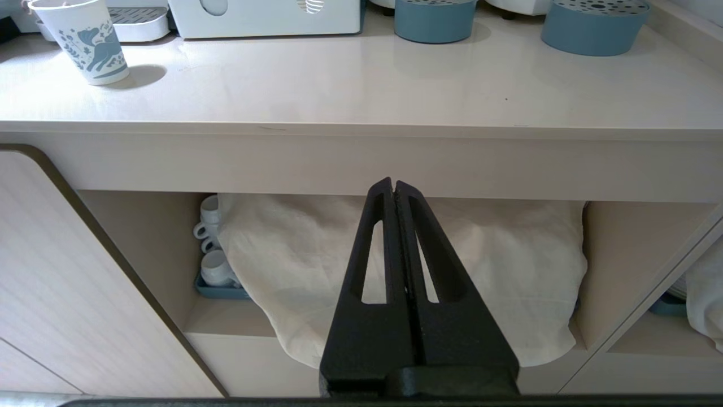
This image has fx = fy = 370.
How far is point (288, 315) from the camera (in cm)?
72.1
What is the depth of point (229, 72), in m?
0.48
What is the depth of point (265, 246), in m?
0.71
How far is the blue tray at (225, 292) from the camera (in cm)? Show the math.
Physical size ≈ 11.0 cm
Edges: (194, 282), (244, 299)
Size in the image = √((244 − 194)² + (299 − 282)²) = 53 px
Distance = focal length × physical size ÷ size in the image = 370 × 11.0 ÷ 53 = 76.8 cm
